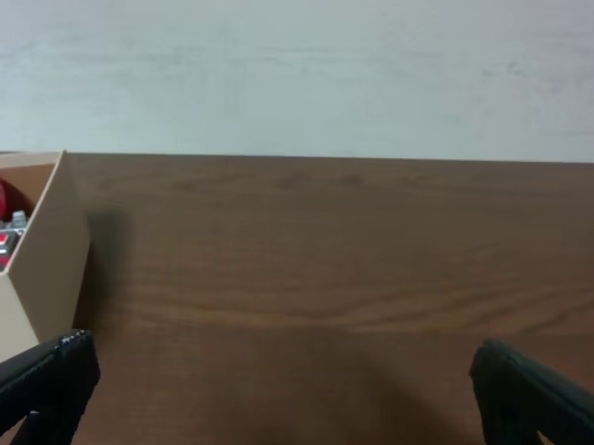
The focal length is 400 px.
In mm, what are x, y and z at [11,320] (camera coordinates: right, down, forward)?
(-168, 58, 229)

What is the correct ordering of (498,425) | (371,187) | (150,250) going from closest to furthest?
(498,425) → (150,250) → (371,187)

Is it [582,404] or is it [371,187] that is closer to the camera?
[582,404]

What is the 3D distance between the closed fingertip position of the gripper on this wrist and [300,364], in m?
0.21

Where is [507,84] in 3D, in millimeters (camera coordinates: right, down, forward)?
(293, -192, 565)

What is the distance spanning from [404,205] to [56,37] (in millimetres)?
504

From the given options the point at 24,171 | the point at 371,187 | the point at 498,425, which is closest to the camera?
the point at 498,425

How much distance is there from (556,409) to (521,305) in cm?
32.5

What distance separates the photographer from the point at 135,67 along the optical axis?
539mm

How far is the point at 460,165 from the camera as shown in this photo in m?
0.61

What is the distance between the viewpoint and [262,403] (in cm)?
26.5

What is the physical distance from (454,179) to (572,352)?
29.9 cm

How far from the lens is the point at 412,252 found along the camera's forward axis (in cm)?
41.5

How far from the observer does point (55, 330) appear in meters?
0.27

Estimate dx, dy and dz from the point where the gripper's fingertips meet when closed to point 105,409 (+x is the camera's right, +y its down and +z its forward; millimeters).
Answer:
(-121, 88, 161)

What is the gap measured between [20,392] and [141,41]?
21.65 inches

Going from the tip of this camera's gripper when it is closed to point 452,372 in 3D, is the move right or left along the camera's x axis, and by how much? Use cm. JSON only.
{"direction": "right", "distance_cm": 11.5}

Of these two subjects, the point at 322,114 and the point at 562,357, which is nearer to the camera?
the point at 562,357

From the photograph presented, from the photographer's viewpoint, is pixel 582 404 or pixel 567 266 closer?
pixel 582 404

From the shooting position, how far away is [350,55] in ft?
1.77

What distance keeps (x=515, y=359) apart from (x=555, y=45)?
23.83 inches

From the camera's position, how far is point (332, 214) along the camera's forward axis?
1.557 ft

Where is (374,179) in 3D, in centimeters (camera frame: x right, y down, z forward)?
(10.6, -5.9, 55.6)

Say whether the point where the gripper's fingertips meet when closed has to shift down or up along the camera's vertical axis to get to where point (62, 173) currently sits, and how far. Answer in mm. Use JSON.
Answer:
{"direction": "up", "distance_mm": 77}

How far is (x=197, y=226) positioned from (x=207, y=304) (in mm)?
125

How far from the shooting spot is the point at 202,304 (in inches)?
13.40

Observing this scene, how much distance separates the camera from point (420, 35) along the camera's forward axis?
0.53 m
